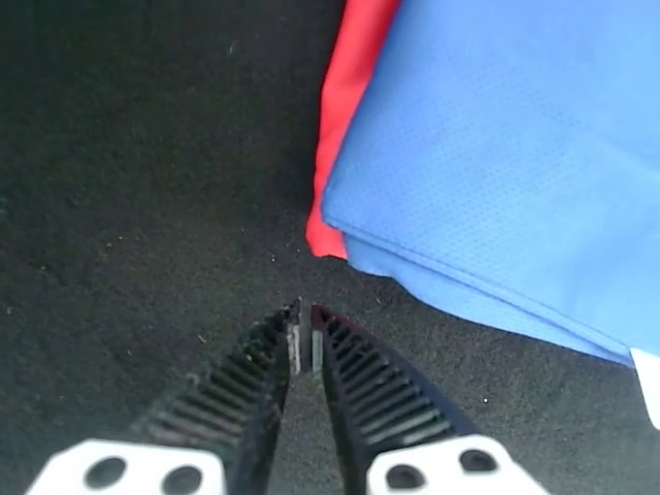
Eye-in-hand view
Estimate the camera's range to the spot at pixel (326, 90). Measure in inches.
5.6in
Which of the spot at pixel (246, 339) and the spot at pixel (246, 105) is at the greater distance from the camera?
The spot at pixel (246, 105)
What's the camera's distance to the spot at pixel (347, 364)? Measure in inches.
4.1in
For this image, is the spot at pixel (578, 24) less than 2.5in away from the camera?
No
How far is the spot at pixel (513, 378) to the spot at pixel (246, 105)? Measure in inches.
5.2in
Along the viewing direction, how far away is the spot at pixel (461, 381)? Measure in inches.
6.7in
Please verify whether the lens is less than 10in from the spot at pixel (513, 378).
Yes
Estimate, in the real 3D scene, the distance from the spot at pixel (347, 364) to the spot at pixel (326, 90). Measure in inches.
3.3in
